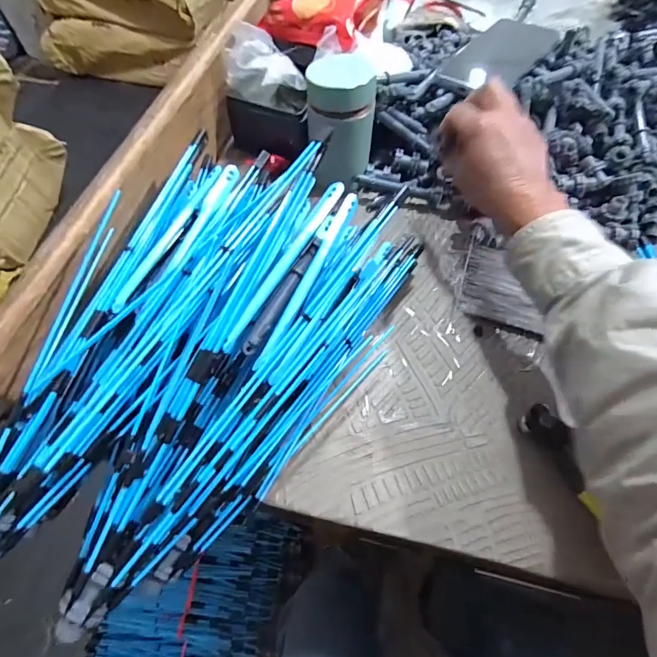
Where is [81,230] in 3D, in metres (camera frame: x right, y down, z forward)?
(-0.180, -0.071, 0.290)

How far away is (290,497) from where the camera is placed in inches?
11.27

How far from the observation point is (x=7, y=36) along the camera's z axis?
1713 mm

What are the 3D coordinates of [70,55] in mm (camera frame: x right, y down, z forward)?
(-1045, -1107, 1606)

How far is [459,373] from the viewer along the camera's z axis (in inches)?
13.28

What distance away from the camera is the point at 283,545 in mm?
646

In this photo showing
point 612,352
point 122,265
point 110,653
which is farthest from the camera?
point 110,653

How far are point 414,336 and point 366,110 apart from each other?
0.221 meters

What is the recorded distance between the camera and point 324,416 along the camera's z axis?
31.6cm

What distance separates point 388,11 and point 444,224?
0.344 metres

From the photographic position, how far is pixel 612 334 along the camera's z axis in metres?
0.227

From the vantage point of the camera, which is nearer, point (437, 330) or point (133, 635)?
point (437, 330)

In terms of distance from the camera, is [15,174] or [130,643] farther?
[15,174]

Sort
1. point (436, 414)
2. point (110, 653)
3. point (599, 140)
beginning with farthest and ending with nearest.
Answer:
point (110, 653) > point (599, 140) > point (436, 414)

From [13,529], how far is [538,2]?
0.886 meters

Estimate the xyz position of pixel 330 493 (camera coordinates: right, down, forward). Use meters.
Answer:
(0.001, 0.120, 0.289)

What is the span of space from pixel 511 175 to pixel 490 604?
20.92 inches

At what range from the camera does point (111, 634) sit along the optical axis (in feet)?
2.227

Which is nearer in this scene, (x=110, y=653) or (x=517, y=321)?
(x=517, y=321)

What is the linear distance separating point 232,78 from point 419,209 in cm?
24.0

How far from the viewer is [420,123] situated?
16.45 inches

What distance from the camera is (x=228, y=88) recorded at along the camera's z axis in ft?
1.417

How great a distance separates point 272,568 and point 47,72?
2.346 metres
